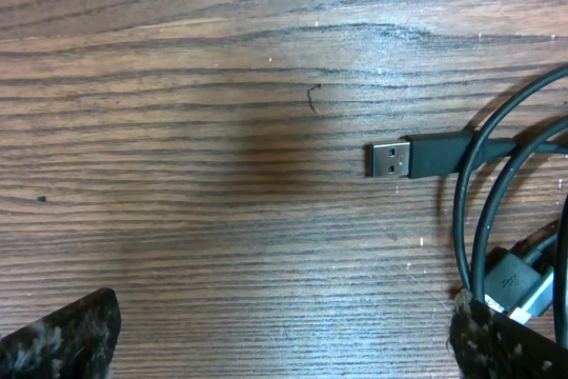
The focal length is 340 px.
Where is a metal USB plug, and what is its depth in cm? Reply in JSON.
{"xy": [390, 152], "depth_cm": 12.1}
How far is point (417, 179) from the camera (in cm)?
12.5
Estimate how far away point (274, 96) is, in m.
0.12
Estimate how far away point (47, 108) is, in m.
0.12
